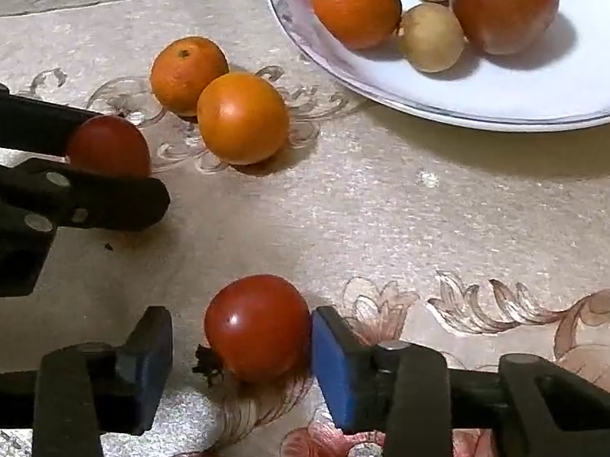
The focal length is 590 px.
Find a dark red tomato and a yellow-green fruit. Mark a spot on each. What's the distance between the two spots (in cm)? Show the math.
Dark red tomato: pixel (255, 320), depth ≈ 13.4 cm
Yellow-green fruit: pixel (432, 37), depth ≈ 19.5 cm
Difference across the image ≈ 10.4 cm
Depth difference = 19.5 - 13.4 = 6.1 cm
Distance = √(difference across the image² + depth difference²) = √(10.4² + 6.1²) = 12.1 cm
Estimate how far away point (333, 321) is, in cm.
12.3
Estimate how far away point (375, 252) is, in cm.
18.2
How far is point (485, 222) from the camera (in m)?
0.18
